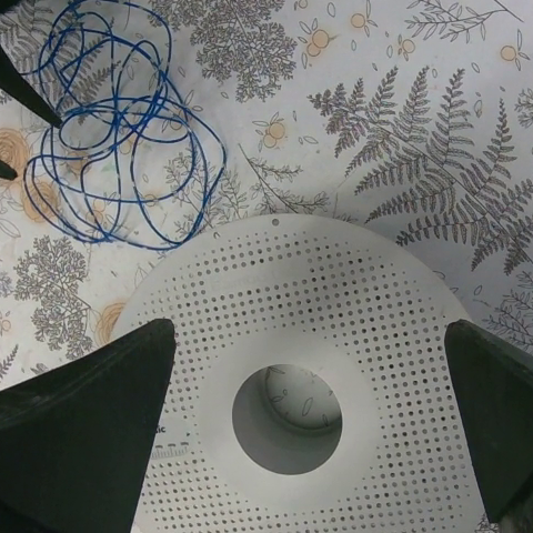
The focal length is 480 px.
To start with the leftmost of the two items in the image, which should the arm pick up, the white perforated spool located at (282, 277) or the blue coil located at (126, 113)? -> the blue coil
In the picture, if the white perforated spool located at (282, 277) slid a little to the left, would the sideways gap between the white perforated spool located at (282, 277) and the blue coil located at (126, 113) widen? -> no
